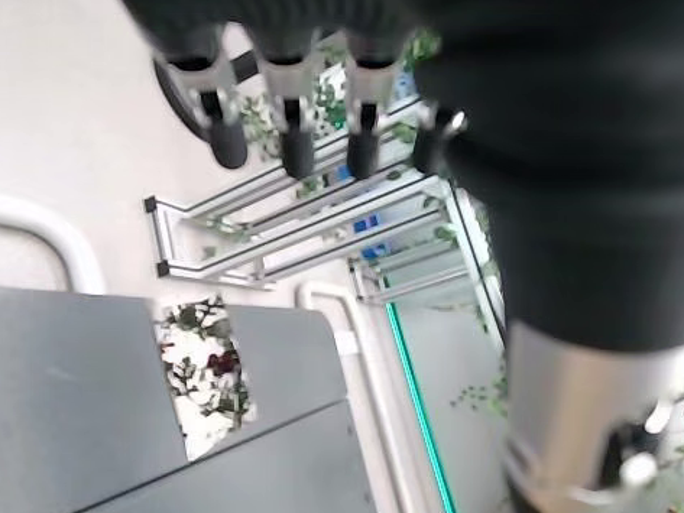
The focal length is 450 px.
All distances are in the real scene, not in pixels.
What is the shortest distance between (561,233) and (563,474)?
47 mm

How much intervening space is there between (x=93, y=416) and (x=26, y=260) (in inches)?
26.30

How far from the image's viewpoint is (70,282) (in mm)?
868

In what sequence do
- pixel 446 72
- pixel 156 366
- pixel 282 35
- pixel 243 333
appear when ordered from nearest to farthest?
pixel 446 72 → pixel 282 35 → pixel 156 366 → pixel 243 333

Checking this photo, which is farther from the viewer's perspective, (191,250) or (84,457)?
(191,250)

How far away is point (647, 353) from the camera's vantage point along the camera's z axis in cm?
6.2

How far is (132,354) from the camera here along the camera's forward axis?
33.8 cm

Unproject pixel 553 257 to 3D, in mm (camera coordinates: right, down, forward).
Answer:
(29, 0, 63)

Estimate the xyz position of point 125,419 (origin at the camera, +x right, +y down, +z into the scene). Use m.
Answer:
(-0.151, 0.114, 0.309)

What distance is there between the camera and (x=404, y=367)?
225.8 cm

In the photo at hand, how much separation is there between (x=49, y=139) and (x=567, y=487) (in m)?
1.16

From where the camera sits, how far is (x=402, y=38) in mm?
96

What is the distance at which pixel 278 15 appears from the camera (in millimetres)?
82

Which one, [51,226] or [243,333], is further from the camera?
[51,226]

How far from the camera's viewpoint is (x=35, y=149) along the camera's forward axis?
956 millimetres

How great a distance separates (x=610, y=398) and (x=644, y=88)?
0.04 meters

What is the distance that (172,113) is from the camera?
149.7cm

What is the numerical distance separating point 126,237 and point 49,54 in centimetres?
44.6

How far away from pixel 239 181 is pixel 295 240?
0.26 m

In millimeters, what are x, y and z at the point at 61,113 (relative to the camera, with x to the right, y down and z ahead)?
(-610, -305, 1066)

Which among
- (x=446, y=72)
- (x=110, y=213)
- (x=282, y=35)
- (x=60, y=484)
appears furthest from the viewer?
(x=110, y=213)

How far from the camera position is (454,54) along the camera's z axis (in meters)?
0.06

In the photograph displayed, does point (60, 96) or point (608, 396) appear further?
point (60, 96)
